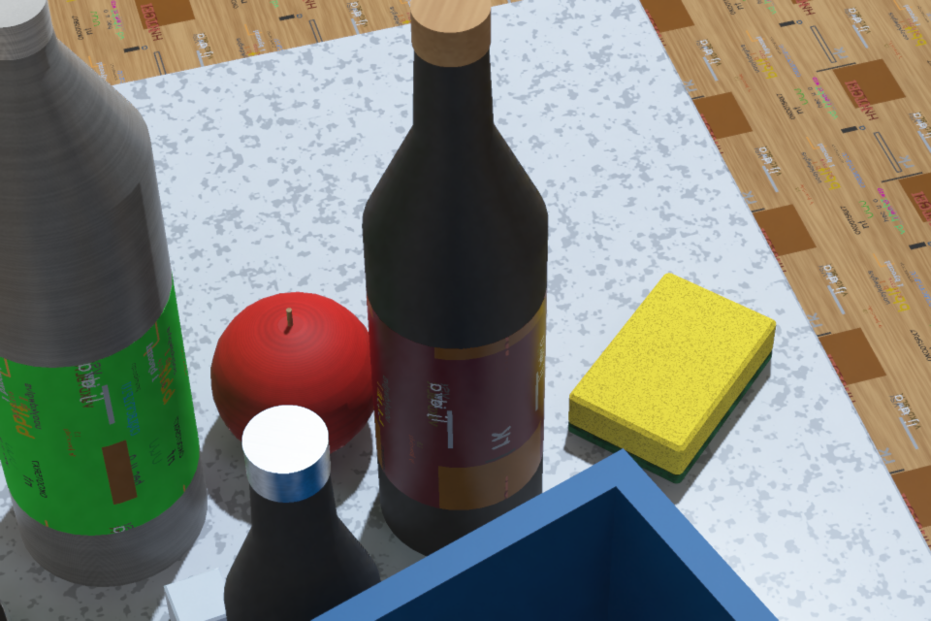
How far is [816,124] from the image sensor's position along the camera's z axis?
2.091m

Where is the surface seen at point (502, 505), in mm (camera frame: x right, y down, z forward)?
(17, 87, 1022)

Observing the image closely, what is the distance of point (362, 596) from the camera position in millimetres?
830

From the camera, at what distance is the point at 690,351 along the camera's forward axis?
3.581 ft

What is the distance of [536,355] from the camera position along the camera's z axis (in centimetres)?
96.7

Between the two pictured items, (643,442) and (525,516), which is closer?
(525,516)

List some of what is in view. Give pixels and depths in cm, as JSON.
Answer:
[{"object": "sponge", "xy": [671, 376], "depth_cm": 108.1}]

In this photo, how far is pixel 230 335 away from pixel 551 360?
167 mm

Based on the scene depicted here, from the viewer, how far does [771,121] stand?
2094 mm

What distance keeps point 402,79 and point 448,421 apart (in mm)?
340

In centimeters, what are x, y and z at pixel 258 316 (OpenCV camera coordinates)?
(-9.5, 0.3, 105.1)

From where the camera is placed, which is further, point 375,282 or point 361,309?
point 361,309

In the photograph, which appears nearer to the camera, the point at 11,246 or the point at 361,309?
the point at 11,246

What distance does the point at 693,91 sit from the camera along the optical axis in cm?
212.2

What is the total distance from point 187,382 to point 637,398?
0.706 feet

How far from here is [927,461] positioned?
72.24 inches

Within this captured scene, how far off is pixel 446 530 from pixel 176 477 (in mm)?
123

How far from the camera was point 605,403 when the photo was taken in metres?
1.071
